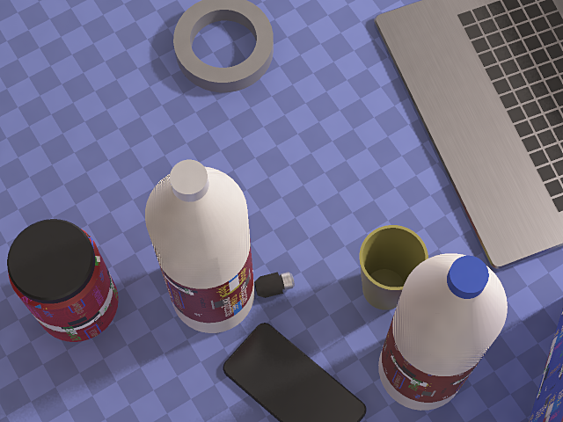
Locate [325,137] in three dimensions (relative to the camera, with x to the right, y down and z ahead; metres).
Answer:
(0.050, -0.082, 1.207)

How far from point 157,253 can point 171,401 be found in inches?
8.52

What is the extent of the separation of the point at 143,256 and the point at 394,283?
26.9cm

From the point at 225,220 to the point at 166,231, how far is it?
1.97 inches

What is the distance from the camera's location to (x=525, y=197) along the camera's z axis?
1167mm

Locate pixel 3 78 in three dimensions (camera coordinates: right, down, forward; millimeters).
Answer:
(-318, -152, 1235)

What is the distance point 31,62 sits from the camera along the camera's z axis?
4.077 feet

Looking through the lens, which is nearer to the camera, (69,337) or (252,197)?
(69,337)

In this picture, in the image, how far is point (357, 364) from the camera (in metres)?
1.11

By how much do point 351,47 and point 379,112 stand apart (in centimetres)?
8.9

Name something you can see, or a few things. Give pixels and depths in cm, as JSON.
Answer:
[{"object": "bottle", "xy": [202, 245], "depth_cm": 89.8}, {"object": "jar", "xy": [62, 280], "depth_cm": 99.4}]

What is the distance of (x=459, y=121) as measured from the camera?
1200 millimetres

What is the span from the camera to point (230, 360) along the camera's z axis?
3.628 feet

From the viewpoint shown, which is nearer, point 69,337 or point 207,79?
point 69,337

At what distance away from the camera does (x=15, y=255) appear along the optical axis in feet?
3.29

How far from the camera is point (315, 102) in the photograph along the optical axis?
1.22 m

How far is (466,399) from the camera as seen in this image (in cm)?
109.9
